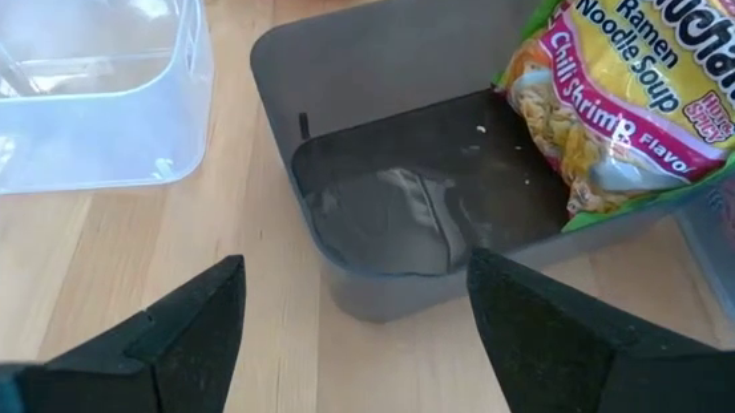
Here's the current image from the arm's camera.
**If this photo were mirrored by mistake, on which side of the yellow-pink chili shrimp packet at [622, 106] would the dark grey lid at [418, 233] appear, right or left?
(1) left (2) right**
2

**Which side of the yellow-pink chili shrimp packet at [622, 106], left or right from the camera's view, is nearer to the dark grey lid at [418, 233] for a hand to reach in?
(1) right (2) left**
2

